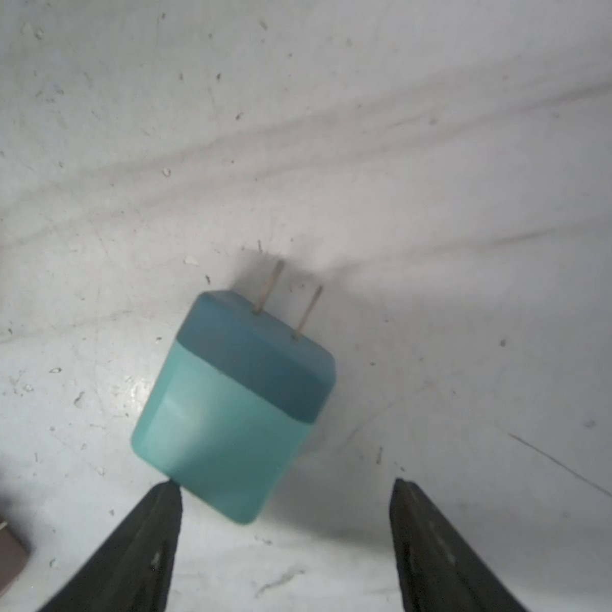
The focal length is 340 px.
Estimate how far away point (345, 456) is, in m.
0.11
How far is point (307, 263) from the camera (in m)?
0.10
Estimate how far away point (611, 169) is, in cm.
9.2
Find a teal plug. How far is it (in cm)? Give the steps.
Position in the image: (245, 383)
Endpoints: (175, 340), (312, 425)
Apparent size = √((312 − 175)² + (425 − 340)²) = 161 px
True size ≈ 3.9 cm
Distance from the camera = focal length × true size ÷ apparent size = 340 × 3.9 ÷ 161 = 8.2 cm
